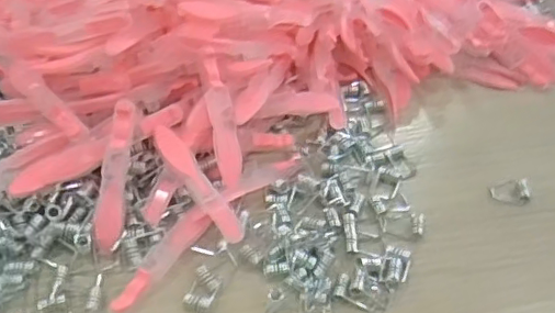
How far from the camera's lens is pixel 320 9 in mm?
428

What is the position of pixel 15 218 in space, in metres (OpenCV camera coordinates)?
(-0.134, 0.032, 0.334)

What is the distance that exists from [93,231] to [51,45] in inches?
4.16

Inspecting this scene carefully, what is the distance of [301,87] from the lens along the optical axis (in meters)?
0.401

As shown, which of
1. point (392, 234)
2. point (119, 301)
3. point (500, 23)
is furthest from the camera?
point (500, 23)

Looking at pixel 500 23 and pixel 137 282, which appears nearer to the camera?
pixel 137 282

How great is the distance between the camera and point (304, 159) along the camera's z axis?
378 millimetres

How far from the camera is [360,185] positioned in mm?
367

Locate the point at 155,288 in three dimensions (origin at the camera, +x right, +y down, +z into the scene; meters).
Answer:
(-0.060, 0.065, 0.315)

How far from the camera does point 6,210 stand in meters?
0.332

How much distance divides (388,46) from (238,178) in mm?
148

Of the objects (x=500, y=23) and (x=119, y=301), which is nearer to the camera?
(x=119, y=301)

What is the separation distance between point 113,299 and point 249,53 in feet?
0.521

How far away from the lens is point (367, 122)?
39.9 cm

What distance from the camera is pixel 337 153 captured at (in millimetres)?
381

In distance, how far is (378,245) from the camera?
1.103ft

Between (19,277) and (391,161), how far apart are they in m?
0.213

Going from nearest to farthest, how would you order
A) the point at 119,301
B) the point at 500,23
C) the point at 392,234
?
1. the point at 119,301
2. the point at 392,234
3. the point at 500,23

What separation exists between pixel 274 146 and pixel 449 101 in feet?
0.459

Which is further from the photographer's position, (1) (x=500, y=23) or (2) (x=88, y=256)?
(1) (x=500, y=23)

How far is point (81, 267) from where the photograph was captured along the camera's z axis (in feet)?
1.074

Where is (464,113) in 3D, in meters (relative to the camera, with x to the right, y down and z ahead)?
(0.129, -0.029, 0.422)
